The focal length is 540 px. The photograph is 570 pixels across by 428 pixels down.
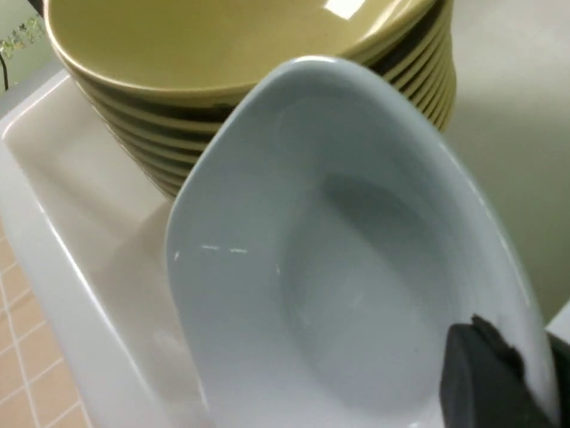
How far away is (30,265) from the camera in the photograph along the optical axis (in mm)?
299

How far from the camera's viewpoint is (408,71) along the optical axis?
0.252 m

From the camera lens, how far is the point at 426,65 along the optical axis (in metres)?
0.261

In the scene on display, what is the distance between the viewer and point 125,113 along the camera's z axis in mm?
264

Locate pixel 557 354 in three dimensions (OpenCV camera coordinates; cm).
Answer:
(4.8, 2.5, 9.4)

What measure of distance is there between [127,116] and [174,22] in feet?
0.332

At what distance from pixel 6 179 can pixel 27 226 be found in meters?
0.055

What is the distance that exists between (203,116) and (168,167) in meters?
0.050

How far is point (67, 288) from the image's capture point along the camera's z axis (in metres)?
0.277

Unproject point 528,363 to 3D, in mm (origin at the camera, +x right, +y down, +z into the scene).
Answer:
(42, 26, 91)

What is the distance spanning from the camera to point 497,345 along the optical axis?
10.0 centimetres

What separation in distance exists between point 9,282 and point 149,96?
0.379 metres

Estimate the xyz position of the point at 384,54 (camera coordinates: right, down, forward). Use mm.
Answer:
(44, -70, 238)

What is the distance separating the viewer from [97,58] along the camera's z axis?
289 mm

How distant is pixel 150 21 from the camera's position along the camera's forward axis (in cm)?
33.0

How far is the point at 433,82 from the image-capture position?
0.273 meters
